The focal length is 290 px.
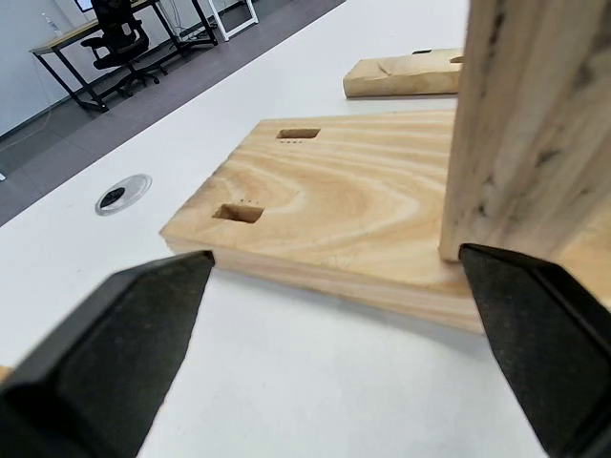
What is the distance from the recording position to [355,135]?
0.21 metres

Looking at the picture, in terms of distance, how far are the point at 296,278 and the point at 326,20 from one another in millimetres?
557

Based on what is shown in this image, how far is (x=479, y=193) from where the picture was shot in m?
0.09

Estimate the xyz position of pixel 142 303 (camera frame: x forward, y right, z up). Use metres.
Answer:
(0.063, -0.038, -0.013)

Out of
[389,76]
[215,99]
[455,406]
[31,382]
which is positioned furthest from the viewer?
[215,99]

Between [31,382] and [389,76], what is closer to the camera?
[31,382]

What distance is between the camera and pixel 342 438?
0.12m

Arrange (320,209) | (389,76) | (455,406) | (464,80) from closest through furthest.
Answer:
(464,80), (455,406), (320,209), (389,76)

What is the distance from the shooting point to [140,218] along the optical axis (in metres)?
0.27

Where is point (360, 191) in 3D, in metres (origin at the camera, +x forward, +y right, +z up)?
(0.169, 0.025, 0.031)

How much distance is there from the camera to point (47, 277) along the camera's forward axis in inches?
9.75

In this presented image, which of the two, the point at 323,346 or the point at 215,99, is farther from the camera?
the point at 215,99

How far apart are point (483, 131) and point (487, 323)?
52mm

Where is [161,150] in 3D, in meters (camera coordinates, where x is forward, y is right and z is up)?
(0.349, -0.187, 0.113)

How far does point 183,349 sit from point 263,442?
0.08 metres

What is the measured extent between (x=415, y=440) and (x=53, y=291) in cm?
28.2

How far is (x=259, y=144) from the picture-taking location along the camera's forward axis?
0.777 feet

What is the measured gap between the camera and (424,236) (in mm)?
137

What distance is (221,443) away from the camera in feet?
0.43

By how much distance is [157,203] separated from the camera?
0.28 meters

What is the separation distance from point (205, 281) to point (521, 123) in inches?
3.78

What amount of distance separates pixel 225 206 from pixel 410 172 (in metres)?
0.12

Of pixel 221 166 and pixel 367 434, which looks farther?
pixel 221 166
